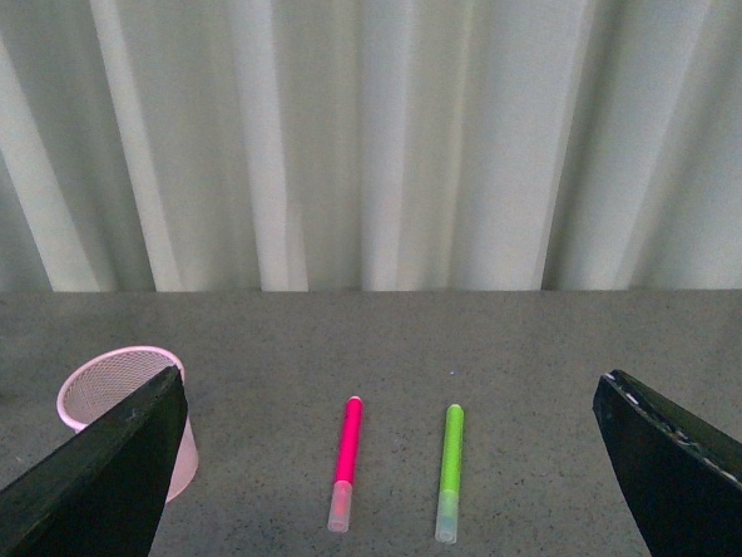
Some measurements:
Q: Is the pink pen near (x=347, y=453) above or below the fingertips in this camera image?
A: below
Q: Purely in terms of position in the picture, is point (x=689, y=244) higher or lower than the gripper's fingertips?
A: higher
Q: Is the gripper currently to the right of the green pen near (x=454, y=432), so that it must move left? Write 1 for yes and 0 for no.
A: 0
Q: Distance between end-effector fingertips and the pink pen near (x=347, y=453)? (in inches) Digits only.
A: 13.7
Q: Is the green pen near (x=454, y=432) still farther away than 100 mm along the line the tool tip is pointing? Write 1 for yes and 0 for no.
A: 1
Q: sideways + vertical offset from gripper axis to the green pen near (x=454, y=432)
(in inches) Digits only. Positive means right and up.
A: [3.6, -10.8]
